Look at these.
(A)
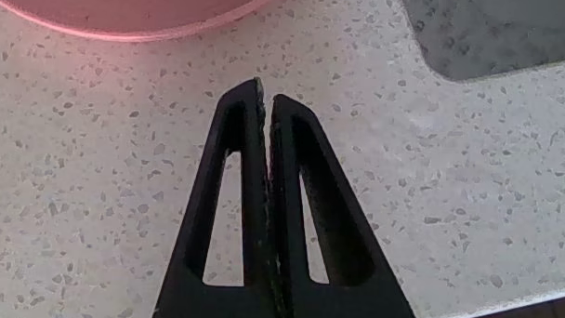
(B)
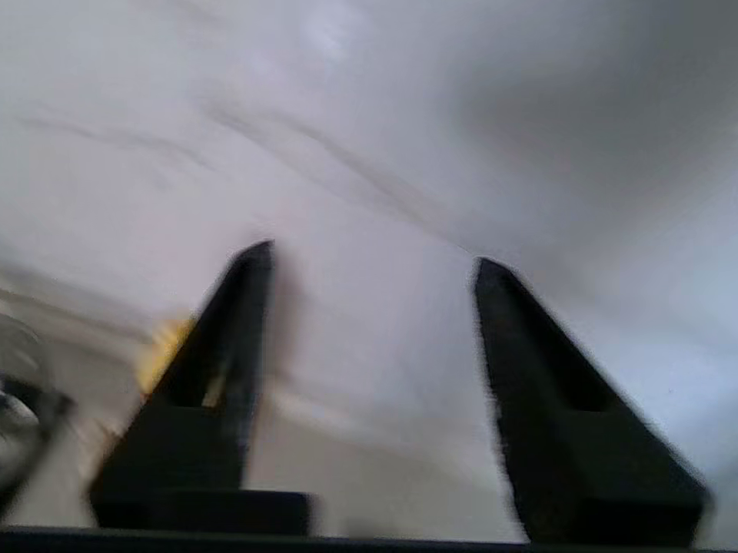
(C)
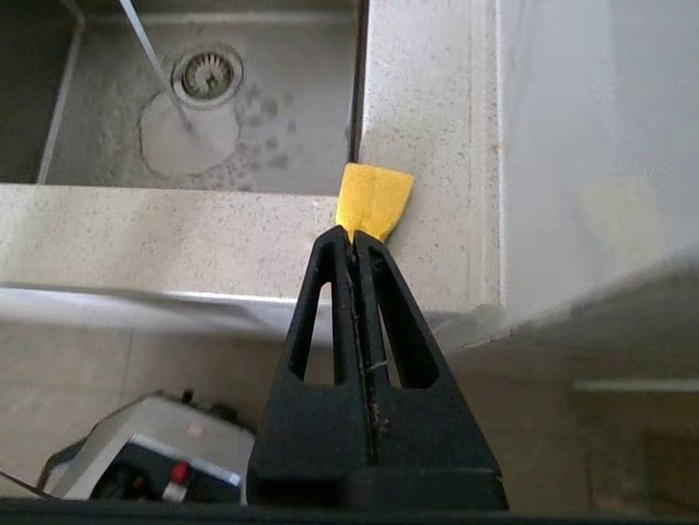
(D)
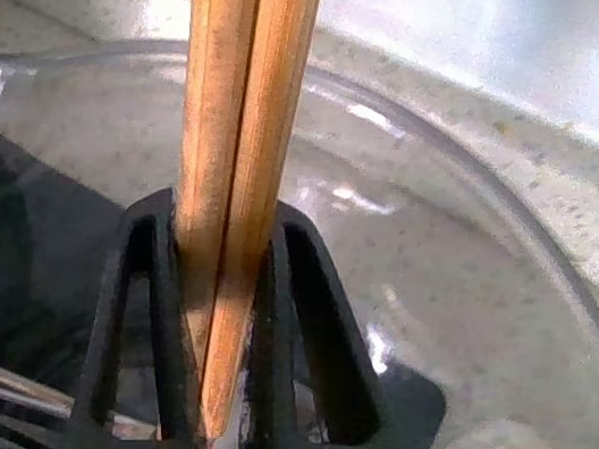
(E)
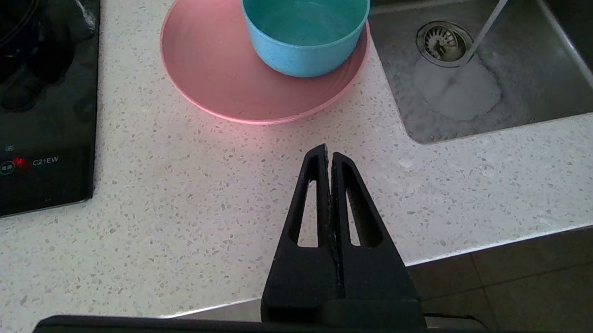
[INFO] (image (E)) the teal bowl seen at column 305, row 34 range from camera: 309mm
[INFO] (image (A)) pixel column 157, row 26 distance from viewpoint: 267mm
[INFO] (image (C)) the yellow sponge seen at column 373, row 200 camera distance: 426mm
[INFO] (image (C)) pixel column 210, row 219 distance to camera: 450mm
